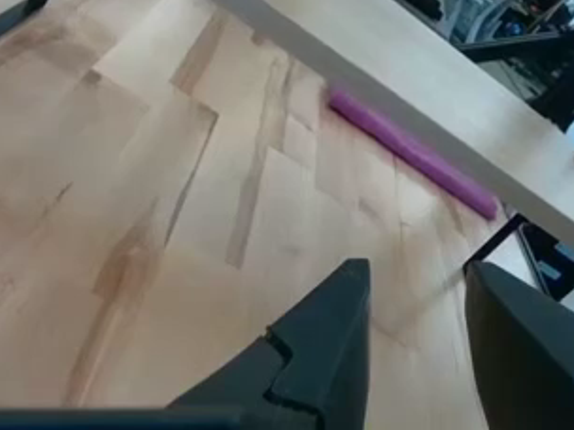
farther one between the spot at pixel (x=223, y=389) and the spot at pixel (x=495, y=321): spot at pixel (x=495, y=321)
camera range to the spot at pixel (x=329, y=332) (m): 0.08
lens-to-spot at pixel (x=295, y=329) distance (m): 0.08
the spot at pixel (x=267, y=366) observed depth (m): 0.07
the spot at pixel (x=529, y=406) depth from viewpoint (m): 0.08
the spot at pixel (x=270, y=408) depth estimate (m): 0.06
